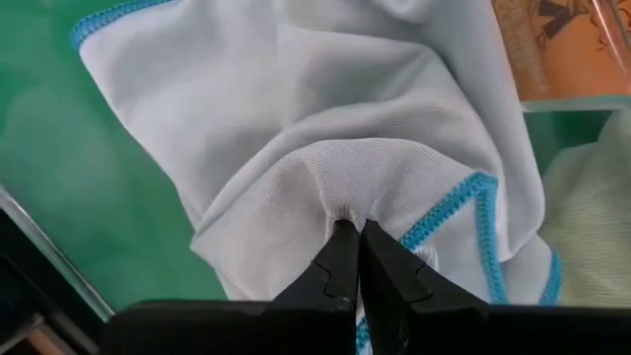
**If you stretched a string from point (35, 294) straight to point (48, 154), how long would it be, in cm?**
8cm

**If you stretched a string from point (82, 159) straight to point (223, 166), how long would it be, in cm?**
11cm

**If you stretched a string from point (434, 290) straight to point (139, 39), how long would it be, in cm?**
14cm

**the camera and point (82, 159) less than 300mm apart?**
yes

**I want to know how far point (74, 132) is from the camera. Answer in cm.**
19cm

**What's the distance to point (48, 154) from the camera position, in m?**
0.19m

